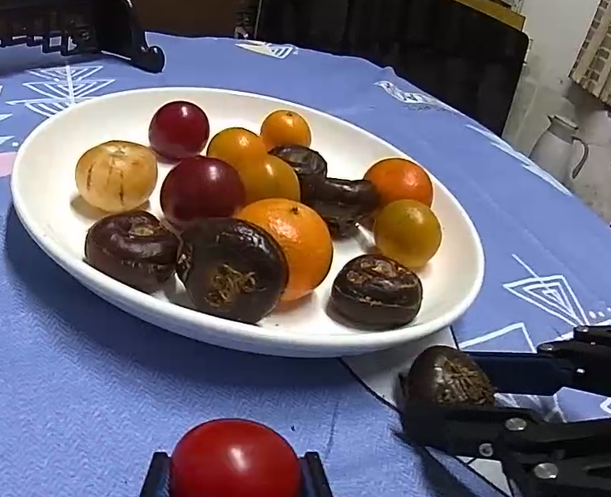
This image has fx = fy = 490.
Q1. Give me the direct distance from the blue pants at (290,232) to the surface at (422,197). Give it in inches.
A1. I don't see any blue pants in this image.

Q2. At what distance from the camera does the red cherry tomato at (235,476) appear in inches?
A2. About 3.8 inches.

